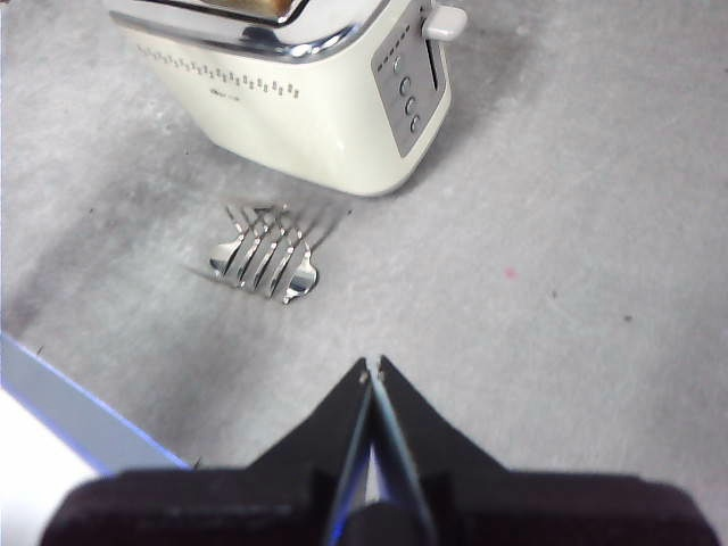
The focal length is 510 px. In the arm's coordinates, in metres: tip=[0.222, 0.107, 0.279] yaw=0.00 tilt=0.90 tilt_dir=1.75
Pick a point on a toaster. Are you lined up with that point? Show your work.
Toaster: at (327, 91)
Spot straight below the gripper: (452, 503)
Gap right in the image: about -0.057 m
Gap up in the image: about 0.238 m
Image right, in the arm's axes = (cos(yaw), sin(yaw)) = (cos(0.00), sin(0.00)) = (1.000, 0.000)
Image up, in the arm's axes = (-sin(yaw), cos(yaw)) = (0.000, 1.000)
Move = gap right * image right + gap up * image up = -0.057 * (1.000, 0.000) + 0.238 * (0.000, 1.000) = (-0.057, 0.238) m
New position = tip + move = (0.222, 0.107) + (-0.057, 0.238) = (0.165, 0.345) m
Length of the move = sqrt((-0.057)^2 + 0.238^2) = 0.245 m
Lined up (within 0.02 m)? 0.245 >= 0.02, so no
